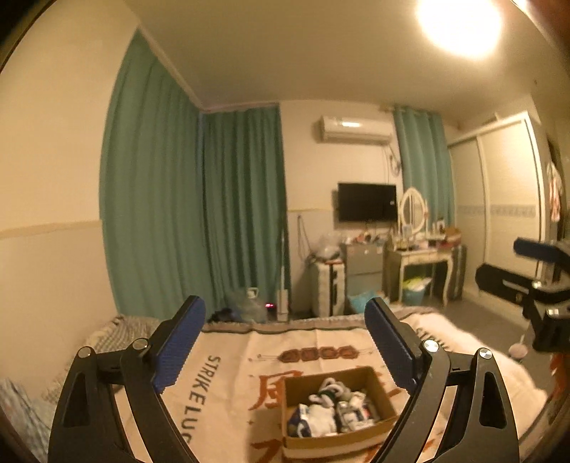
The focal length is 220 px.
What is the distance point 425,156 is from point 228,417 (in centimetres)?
302.8

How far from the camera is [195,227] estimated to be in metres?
2.13

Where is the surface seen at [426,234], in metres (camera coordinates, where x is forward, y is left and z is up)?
(2.229, -1.725, 0.061)

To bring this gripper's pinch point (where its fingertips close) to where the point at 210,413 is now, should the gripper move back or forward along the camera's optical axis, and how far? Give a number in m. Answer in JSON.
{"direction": "forward", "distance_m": 0.262}

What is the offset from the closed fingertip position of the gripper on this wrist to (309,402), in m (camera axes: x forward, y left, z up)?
(0.311, -0.068, -0.377)

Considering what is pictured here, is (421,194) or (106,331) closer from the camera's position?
(106,331)

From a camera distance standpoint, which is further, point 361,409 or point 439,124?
point 439,124

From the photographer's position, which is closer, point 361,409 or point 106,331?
point 361,409

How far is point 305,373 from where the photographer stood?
1.828ft

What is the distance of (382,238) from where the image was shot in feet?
7.68

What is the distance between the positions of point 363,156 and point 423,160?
80.8 centimetres

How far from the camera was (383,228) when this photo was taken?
7.698 ft

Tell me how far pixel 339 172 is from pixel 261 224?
104.2 centimetres

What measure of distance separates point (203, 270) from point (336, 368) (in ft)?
6.41

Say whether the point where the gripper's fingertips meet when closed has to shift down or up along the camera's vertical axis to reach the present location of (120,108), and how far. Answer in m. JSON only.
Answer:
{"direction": "up", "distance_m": 0.774}

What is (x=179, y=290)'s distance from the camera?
161.1 centimetres

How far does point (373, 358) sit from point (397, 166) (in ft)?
7.90

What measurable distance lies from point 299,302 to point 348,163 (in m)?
1.68

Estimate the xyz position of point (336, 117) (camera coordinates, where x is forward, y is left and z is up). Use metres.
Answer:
(2.106, -0.594, 1.342)

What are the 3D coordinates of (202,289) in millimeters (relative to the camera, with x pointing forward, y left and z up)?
(2121, 822, -515)

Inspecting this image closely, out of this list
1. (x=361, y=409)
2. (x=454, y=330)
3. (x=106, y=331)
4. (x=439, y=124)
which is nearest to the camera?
(x=361, y=409)

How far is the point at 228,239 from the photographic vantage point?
2423 millimetres

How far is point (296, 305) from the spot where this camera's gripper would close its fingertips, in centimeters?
242.0

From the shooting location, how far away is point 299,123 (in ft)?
7.55

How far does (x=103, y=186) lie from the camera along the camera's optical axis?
787 millimetres

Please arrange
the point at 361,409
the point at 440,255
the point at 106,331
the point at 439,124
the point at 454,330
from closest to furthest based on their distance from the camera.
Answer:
the point at 361,409 < the point at 454,330 < the point at 106,331 < the point at 440,255 < the point at 439,124

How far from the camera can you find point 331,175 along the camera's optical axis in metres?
2.33
